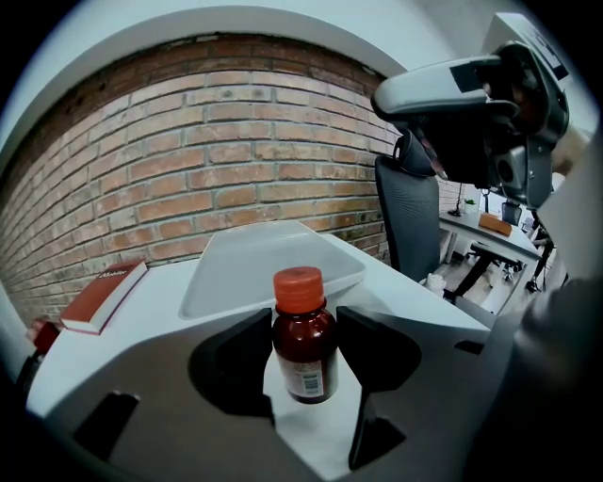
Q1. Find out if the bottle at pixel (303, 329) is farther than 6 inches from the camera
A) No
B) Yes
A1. A

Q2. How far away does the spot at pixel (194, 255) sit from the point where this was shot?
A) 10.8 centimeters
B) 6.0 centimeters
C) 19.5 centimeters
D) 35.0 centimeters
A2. D

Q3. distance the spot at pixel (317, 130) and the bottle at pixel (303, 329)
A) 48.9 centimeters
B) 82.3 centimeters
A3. A

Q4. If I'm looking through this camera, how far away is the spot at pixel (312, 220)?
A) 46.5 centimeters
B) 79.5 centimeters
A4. A

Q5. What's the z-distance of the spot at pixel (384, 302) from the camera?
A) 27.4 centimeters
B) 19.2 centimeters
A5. B

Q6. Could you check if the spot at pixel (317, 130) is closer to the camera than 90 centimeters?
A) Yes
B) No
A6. A

